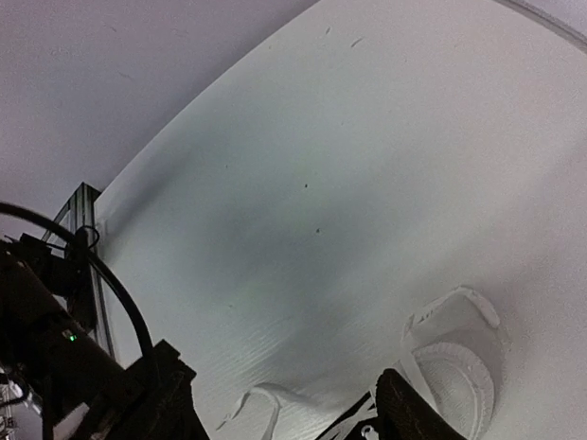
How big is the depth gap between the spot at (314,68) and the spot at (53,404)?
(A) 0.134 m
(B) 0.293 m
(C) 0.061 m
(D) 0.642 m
B
